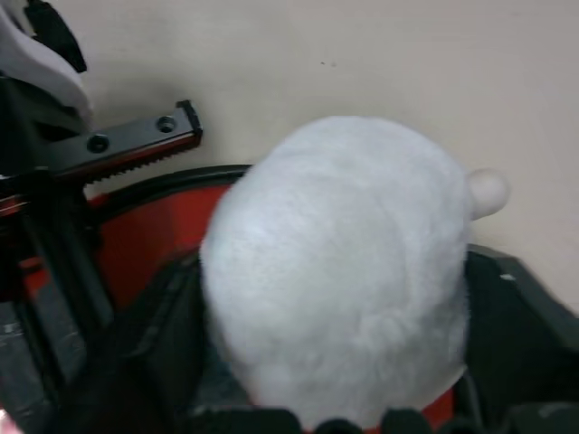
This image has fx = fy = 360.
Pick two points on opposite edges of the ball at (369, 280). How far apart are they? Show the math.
Actual size ≈ 6.3 cm
Opposite edges: (203, 239), (466, 304)
Apparent size = √((466 − 203)² + (304 − 239)²) = 271 px
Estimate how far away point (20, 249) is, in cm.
9.8
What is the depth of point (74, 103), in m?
0.116
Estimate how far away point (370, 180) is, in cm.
7.9
